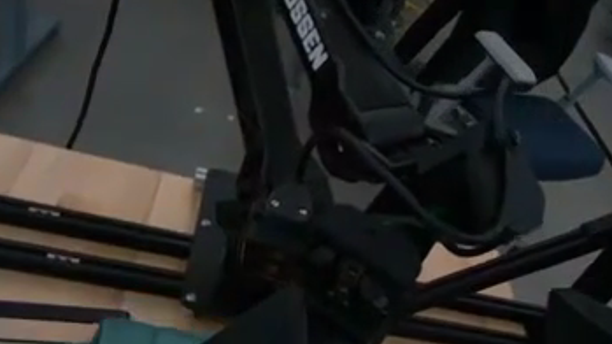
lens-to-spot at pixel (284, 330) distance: 86 mm.
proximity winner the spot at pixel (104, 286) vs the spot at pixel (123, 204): The spot at pixel (104, 286).
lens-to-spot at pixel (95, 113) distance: 2131 mm.
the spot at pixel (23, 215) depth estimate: 588 mm.
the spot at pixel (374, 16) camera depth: 2659 mm.
